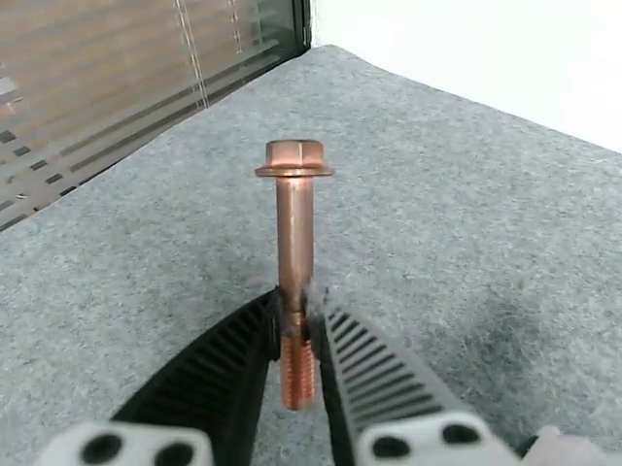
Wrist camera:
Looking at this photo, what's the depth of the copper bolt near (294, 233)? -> 123 millimeters
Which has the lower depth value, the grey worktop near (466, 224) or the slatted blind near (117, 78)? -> the grey worktop
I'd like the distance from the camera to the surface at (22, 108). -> 444 millimeters
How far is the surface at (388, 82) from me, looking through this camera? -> 578 millimeters
